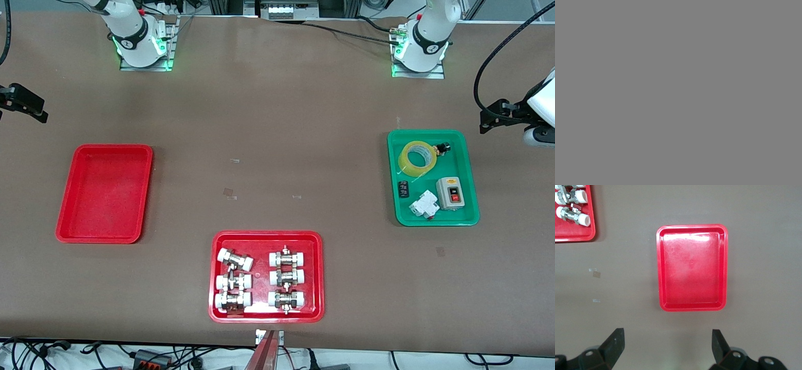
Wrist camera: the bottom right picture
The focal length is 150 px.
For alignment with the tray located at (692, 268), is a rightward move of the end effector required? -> Yes.
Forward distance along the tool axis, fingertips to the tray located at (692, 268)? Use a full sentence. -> For the fingertips to be even with the tray located at (692, 268), the arm must advance 438 millimeters.
